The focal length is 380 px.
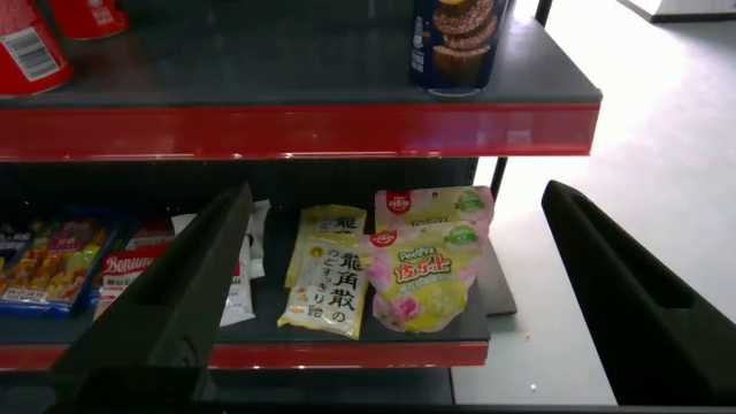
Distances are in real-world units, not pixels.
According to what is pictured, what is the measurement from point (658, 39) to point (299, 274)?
3.495 m

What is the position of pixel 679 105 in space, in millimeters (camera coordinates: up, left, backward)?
(595, -1870, -2229)

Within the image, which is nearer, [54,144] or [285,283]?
[54,144]

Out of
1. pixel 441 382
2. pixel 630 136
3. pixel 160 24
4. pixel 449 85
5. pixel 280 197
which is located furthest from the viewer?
pixel 630 136

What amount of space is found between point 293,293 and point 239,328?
0.100 meters

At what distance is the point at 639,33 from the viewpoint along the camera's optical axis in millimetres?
2908

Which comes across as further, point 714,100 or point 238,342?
point 714,100

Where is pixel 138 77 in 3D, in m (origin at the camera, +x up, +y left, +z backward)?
(0.109, 0.191, -0.321)

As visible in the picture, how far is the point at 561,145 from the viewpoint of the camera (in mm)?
294

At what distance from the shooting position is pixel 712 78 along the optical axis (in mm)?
2450

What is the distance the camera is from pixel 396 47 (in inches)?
14.00

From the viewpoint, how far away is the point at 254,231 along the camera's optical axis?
705 mm

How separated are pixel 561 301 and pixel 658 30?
9.397ft

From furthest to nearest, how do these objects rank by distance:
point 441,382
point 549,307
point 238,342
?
point 549,307
point 441,382
point 238,342

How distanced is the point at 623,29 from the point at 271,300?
11.618ft

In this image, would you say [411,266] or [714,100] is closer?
[411,266]

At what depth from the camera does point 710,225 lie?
5.317ft

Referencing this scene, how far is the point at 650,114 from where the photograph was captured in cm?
216.2

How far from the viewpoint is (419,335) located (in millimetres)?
612

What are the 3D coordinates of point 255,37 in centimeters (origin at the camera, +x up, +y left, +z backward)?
(17.3, 11.1, -38.8)

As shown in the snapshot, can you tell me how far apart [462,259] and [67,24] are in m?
0.534

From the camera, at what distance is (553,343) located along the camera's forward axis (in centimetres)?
122.5

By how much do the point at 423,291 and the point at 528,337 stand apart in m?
0.872
